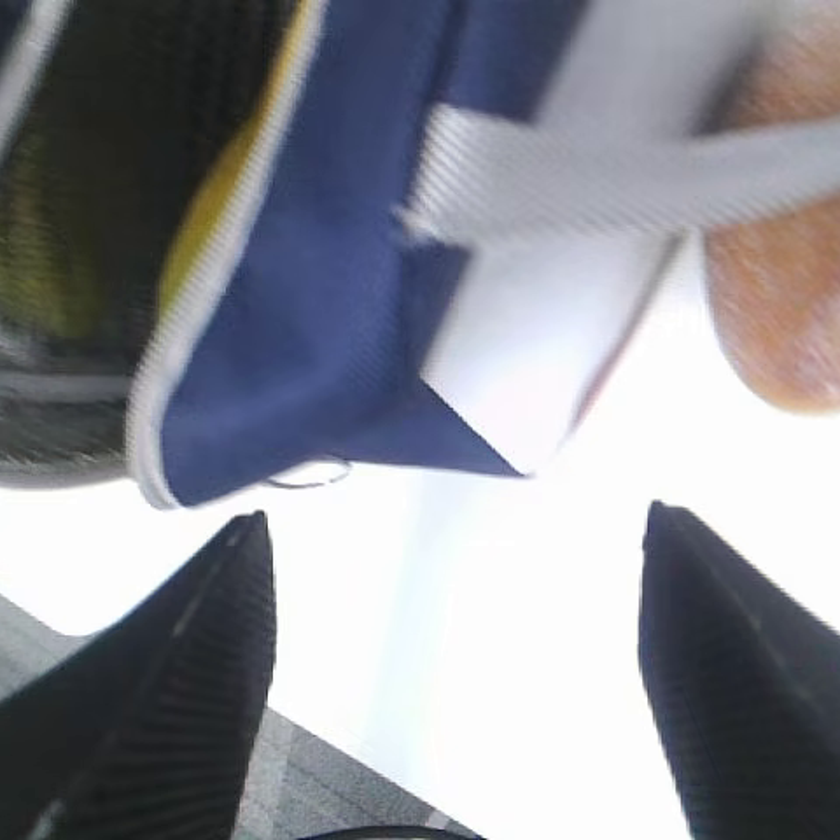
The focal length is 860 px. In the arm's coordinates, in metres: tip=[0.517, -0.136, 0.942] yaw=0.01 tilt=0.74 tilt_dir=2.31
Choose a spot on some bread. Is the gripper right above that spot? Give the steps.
Bread: at (830, 289)
Spot straight below the gripper: (722, 517)
Error right in the picture ≈ 0.040 m
Error up in the picture ≈ 0.055 m
Picture right, in the arm's axes = (cos(yaw), sin(yaw)) = (cos(0.01), sin(0.01)) = (1.000, 0.010)
Picture up, in the arm's axes = (-sin(yaw), cos(yaw)) = (-0.010, 1.000)
Move = error right * picture right + error up * picture up = 0.040 * (1.000, 0.010) + 0.055 * (-0.010, 1.000) = (0.039, 0.055) m
New position = tip + move = (0.517, -0.136) + (0.039, 0.055) = (0.556, -0.081) m
Distance to move = sqrt(0.039^2 + 0.055^2) = 0.067 m
Lined up (within 0.02 m)? 0.067 >= 0.02, so no
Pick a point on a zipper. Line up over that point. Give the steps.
Zipper: at (156, 389)
Spot straight below the gripper: (722, 517)
Error right in the picture ≈ -0.083 m
Error up in the picture ≈ 0.031 m
Picture right, in the arm's axes = (cos(yaw), sin(yaw)) = (cos(0.01), sin(0.01)) = (1.000, 0.010)
Picture up, in the arm's axes = (-sin(yaw), cos(yaw)) = (-0.010, 1.000)
Move = error right * picture right + error up * picture up = -0.083 * (1.000, 0.010) + 0.031 * (-0.010, 1.000) = (-0.083, 0.030) m
New position = tip + move = (0.517, -0.136) + (-0.083, 0.030) = (0.434, -0.106) m
Distance to move = sqrt((-0.083)^2 + 0.030^2) = 0.088 m
Lined up before moving (within 0.02 m)? 0.088 >= 0.02, so no
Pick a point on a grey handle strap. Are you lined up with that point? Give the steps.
Grey handle strap: at (496, 179)
Spot straight below the gripper: (722, 517)
Error right in the picture ≈ -0.011 m
Error up in the picture ≈ 0.070 m
Picture right, in the arm's axes = (cos(yaw), sin(yaw)) = (cos(0.01), sin(0.01)) = (1.000, 0.010)
Picture up, in the arm's axes = (-sin(yaw), cos(yaw)) = (-0.010, 1.000)
Move = error right * picture right + error up * picture up = -0.011 * (1.000, 0.010) + 0.070 * (-0.010, 1.000) = (-0.012, 0.070) m
New position = tip + move = (0.517, -0.136) + (-0.012, 0.070) = (0.505, -0.066) m
Distance to move = sqrt((-0.012)^2 + 0.070^2) = 0.071 m
Lined up (within 0.02 m)? 0.071 >= 0.02, so no
